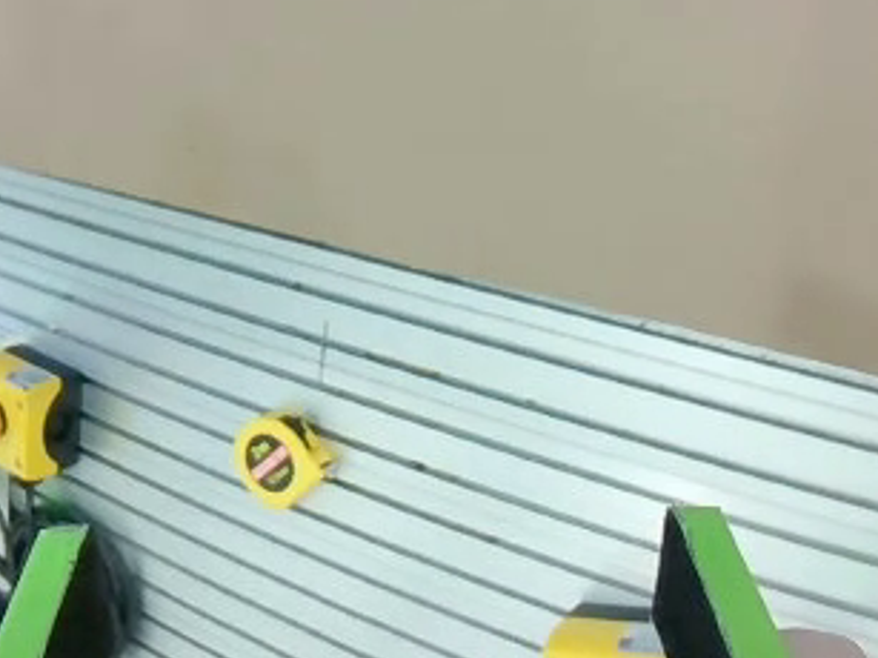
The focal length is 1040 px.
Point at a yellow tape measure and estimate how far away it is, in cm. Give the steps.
Location: (281, 450)
Edge pixels: (248, 424), (312, 488)
Size in the image = √((312 − 248)² + (488 − 424)²) = 91 px
True size ≈ 5.9 cm
Depth = focal length × true size ÷ size in the image = 1040 × 5.9 ÷ 91 = 67.4 cm
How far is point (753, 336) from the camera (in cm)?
36.7
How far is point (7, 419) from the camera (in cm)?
73.6
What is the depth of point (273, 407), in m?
0.68
